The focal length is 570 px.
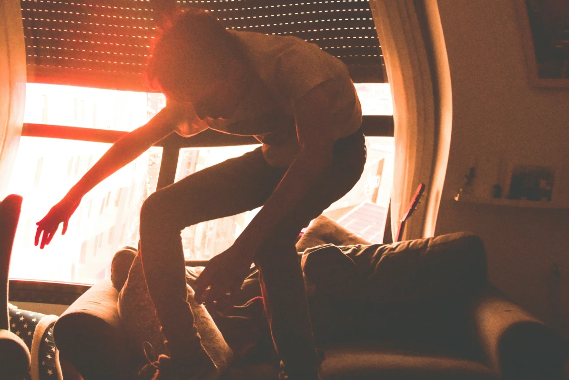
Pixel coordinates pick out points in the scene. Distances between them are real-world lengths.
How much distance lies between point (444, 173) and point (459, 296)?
2.34 ft

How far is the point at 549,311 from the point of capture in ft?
9.65

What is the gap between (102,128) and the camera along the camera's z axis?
3.25 meters

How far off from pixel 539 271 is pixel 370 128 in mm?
1104

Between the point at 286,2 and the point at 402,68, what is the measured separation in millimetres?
757

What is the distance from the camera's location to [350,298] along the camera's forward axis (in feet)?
8.01

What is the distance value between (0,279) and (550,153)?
252 cm

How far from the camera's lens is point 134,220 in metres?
3.38

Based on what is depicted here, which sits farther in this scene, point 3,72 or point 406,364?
point 3,72

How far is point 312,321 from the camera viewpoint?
2.47 metres

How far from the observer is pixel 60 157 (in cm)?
330

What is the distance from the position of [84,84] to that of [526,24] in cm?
239

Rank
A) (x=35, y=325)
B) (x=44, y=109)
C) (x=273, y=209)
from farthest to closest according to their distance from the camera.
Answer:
(x=44, y=109) → (x=35, y=325) → (x=273, y=209)

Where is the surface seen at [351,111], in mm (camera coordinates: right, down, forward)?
(186, -223, 1596)

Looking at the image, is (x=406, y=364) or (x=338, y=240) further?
(x=338, y=240)

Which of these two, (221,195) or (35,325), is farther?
(35,325)

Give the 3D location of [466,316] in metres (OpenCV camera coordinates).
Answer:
(0.72, 0.49, 2.39)

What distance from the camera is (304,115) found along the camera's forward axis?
146 centimetres

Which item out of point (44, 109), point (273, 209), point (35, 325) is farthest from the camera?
point (44, 109)

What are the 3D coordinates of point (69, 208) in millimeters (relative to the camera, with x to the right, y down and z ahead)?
(-645, 54, 1675)

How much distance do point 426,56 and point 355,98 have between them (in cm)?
158

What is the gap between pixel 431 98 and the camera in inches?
119

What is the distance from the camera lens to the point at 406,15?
9.73 feet
